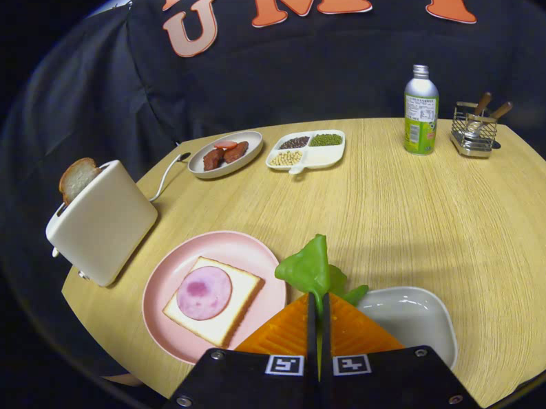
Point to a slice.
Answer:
(77, 178)

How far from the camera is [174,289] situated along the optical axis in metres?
0.265

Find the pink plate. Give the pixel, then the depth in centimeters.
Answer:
(176, 271), 28.7 centimeters

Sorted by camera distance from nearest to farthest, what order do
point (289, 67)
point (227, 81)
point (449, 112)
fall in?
point (449, 112) → point (289, 67) → point (227, 81)

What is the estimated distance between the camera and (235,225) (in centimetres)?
35.1

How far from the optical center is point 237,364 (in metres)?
0.061

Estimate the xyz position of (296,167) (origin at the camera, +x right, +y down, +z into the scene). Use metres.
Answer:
(0.040, -0.075, 0.393)

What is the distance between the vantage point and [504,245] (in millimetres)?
161

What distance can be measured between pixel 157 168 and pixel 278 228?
0.627 m

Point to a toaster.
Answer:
[104,223]

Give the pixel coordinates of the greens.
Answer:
(308,267)

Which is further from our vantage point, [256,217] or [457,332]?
[256,217]

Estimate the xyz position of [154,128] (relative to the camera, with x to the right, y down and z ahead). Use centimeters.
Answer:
(-65.0, -44.7, 101.8)

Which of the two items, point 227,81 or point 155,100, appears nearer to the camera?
point 227,81

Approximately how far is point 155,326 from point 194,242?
0.489 feet

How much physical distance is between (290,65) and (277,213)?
580mm

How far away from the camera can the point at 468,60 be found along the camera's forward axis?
310mm

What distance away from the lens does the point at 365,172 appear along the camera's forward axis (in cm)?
35.6

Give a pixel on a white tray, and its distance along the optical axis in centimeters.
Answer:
(417, 315), 15.0 centimeters

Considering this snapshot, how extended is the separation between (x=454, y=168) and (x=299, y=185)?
10.92 inches

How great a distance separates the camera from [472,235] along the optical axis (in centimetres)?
19.4

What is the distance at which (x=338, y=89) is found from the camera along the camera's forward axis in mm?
595
